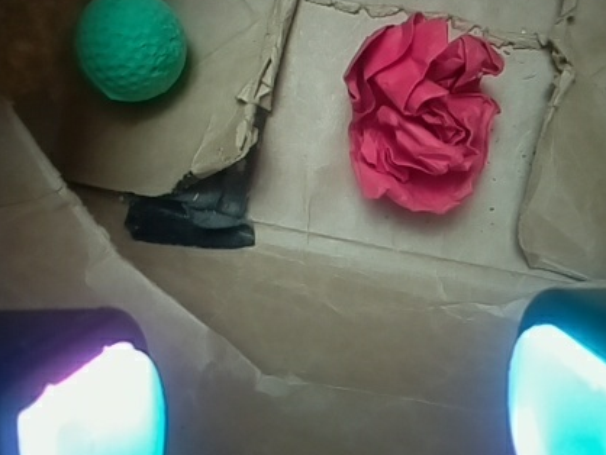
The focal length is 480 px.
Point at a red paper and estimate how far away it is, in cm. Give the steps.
Pixel: (424, 113)
Edge pixels: (393, 201), (441, 18)
Span in the image = √((441 - 393)² + (201 - 18)²) = 189 px
True span ≈ 5.8 cm
Depth = focal length · true span / span in the image = 480 · 5.8 / 189 = 14.7 cm
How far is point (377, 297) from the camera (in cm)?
17.3
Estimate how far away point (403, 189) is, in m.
0.156
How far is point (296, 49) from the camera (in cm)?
19.0
